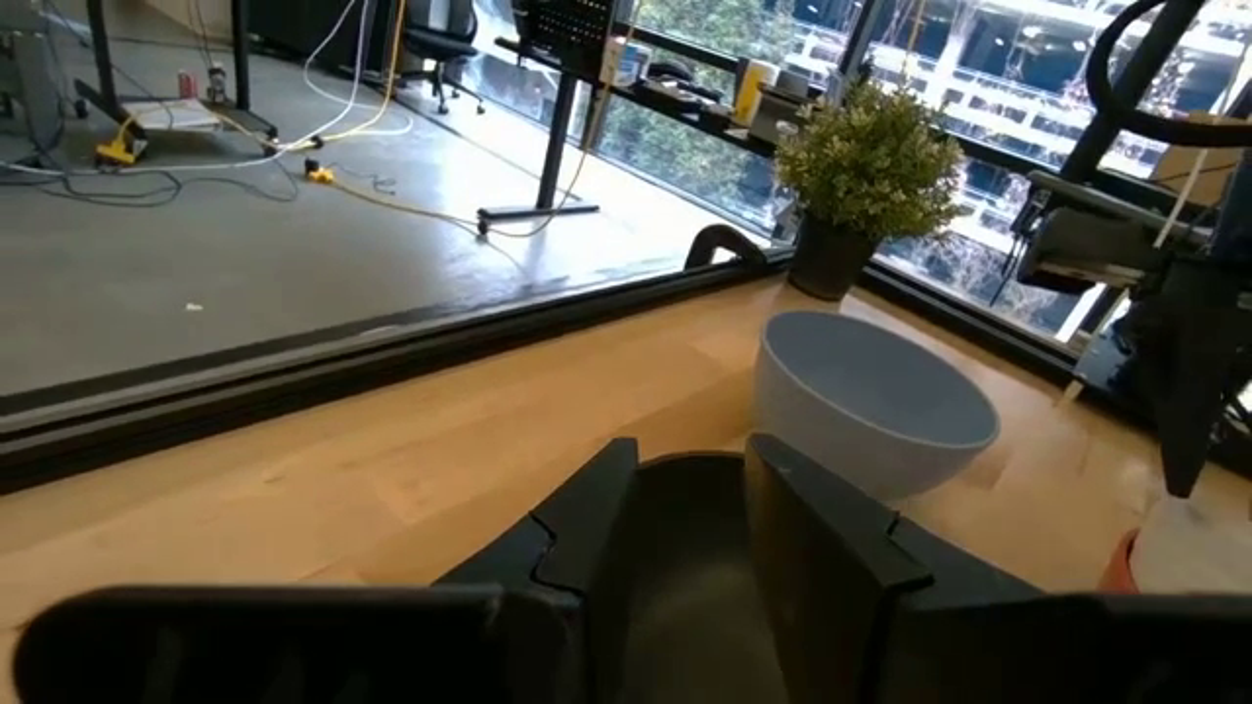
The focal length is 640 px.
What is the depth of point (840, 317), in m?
0.458
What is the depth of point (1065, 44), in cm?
262.0
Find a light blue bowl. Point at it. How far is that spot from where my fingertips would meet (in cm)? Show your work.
Where the fingertips would meet: pixel (690, 469), depth: about 11.0 cm
Light blue bowl: pixel (875, 433), depth: about 33.1 cm
Ahead = object depth - fingertip depth = 33.1 - 11.0 = 22.1 cm
Right of the fingertips: about 11.7 cm
Down from the fingertips: about 2.0 cm
Distance = sqrt(ahead^2 + right^2 + down^2) = sqrt(22.1^2 + 11.7^2 + 2.0^2) = 25.1 cm
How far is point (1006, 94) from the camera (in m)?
2.778
